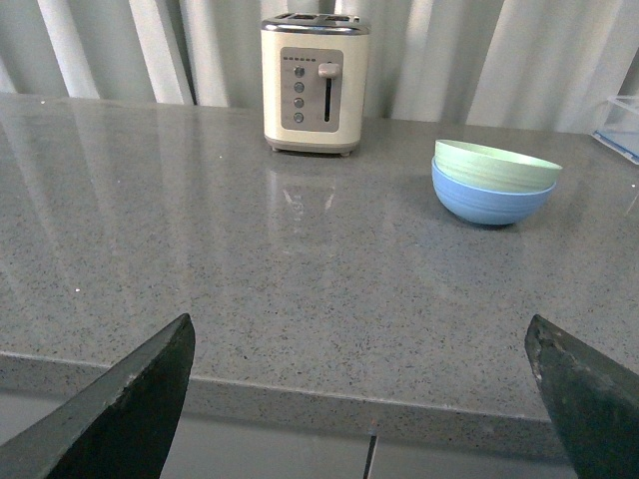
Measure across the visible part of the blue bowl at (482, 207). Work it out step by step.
Physical span ≈ 10.8 cm
Edge pixels: (433, 186), (538, 207)
Span in pixels = √((538 - 433)² + (207 - 186)²) = 107 px
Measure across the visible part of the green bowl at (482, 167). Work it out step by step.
Physical span ≈ 11.9 cm
Edge pixels: (435, 156), (555, 182)
Span in pixels = √((555 - 435)² + (182 - 156)²) = 123 px
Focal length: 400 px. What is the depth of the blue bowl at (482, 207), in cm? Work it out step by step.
Depth = focal length × physical span / span in pixels = 400 × 10.8 / 107 = 40.4 cm
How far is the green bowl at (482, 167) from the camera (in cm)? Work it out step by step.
Depth = focal length × physical span / span in pixels = 400 × 11.9 / 123 = 38.7 cm
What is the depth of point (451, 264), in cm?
37.9
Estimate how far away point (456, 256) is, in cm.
39.1
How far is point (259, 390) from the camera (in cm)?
25.9
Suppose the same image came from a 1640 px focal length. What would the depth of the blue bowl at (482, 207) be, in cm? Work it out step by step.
Depth = focal length × physical span / span in pixels = 1640 × 10.8 / 107 = 165.5 cm
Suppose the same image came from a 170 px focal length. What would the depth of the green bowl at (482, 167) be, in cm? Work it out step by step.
Depth = focal length × physical span / span in pixels = 170 × 11.9 / 123 = 16.4 cm
